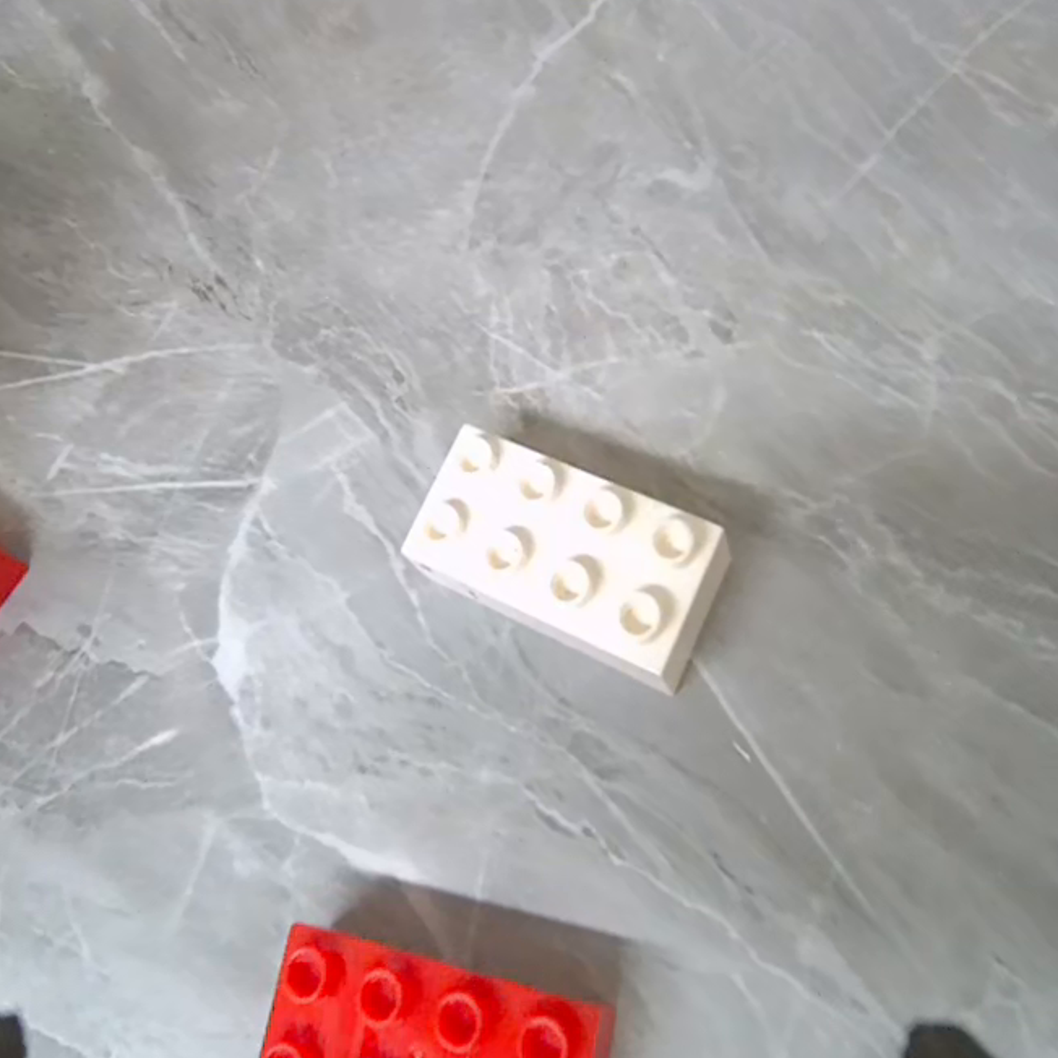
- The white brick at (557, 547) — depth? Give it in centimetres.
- I'd estimate 23.3 cm.
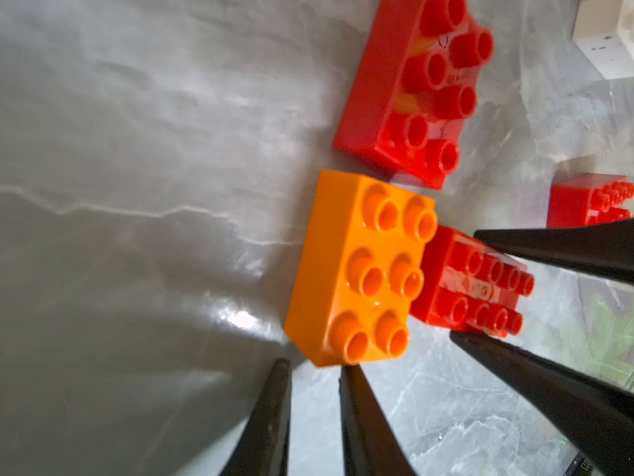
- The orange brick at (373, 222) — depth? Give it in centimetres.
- I'd estimate 8.0 cm.
